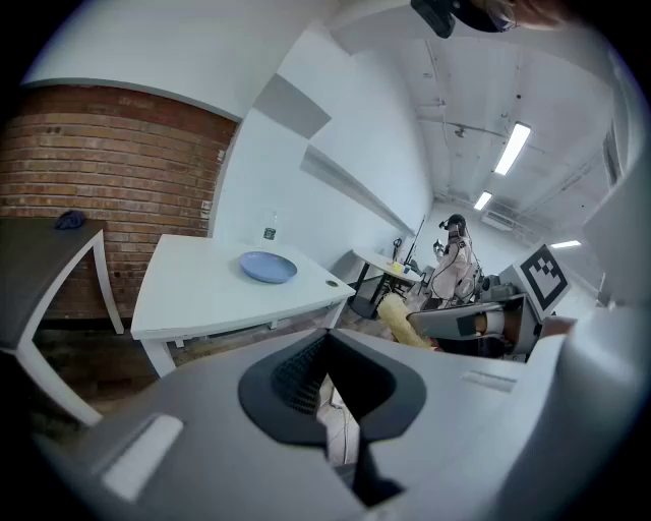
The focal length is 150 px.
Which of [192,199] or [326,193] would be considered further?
[326,193]

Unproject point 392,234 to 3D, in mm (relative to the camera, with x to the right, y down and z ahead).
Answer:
(1375, -517, 3058)

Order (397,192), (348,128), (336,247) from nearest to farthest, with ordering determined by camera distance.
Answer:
1. (348,128)
2. (336,247)
3. (397,192)

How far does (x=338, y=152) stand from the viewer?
109.4 centimetres

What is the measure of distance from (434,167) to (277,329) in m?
4.640

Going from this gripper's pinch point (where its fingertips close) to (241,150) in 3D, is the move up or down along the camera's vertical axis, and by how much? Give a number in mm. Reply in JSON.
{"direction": "up", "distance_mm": 599}

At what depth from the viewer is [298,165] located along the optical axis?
869mm

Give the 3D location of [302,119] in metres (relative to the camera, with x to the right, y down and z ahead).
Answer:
(-0.134, -0.781, 0.679)

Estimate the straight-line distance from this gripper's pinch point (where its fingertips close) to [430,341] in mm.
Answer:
115

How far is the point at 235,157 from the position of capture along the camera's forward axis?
0.613 metres

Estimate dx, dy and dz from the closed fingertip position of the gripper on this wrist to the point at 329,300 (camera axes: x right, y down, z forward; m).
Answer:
(0.002, 0.116, 0.502)

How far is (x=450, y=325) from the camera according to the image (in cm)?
12.4

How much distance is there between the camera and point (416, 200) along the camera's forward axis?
3.009 meters

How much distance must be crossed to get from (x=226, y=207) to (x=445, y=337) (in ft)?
3.042

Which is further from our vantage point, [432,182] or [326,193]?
[432,182]

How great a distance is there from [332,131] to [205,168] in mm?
903

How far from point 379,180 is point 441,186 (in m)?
3.693

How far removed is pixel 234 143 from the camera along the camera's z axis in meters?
0.594

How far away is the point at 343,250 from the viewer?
202.0cm

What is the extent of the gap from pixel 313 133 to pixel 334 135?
29.9 cm

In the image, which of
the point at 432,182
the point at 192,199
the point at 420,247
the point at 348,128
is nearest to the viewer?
the point at 192,199

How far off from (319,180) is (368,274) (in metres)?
2.402

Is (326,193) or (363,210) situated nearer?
(326,193)

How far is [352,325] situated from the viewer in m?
1.708

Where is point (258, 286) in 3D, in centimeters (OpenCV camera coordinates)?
(-23.4, 9.5, 50.2)

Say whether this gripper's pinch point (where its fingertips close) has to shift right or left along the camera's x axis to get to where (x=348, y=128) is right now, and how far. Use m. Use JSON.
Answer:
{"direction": "right", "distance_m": 0.172}

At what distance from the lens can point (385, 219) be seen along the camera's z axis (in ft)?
8.254
